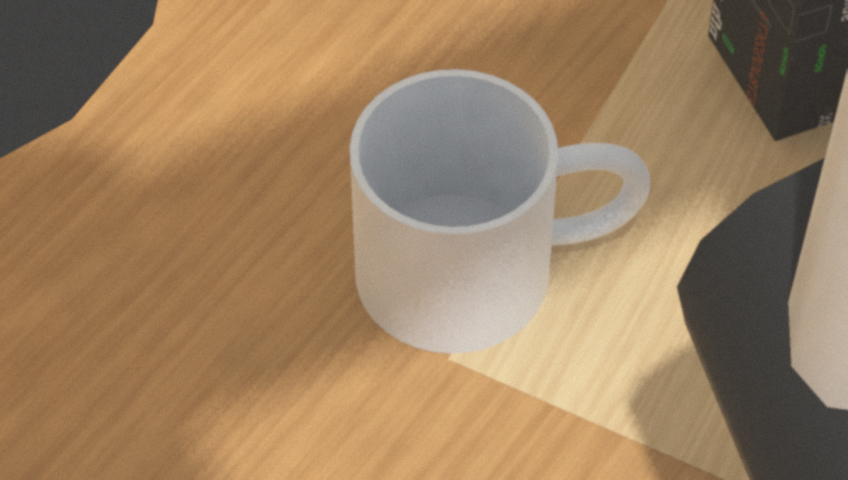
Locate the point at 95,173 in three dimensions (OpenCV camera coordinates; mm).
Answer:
(-130, -26, 931)

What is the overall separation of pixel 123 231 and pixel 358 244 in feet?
0.344

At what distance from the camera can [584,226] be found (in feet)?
2.907

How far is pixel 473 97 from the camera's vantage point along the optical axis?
2.851 feet

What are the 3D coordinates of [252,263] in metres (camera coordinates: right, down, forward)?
(-0.066, 0.009, 0.906)

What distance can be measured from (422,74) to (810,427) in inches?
11.53

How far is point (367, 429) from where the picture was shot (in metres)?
0.862

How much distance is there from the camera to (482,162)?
2.949 feet

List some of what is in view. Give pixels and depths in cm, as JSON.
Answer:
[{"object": "mug", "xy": [460, 179], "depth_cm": 91.1}]

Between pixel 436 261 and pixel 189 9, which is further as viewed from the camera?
pixel 189 9

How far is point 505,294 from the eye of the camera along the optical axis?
0.858m

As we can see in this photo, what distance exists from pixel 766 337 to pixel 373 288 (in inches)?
10.61

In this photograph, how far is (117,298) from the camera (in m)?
0.896

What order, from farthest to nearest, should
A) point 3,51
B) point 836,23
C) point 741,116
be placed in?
point 741,116
point 836,23
point 3,51

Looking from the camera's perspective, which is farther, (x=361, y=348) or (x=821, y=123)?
(x=821, y=123)

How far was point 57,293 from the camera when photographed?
0.898 meters

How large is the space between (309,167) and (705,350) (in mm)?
311

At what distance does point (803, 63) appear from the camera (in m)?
0.902
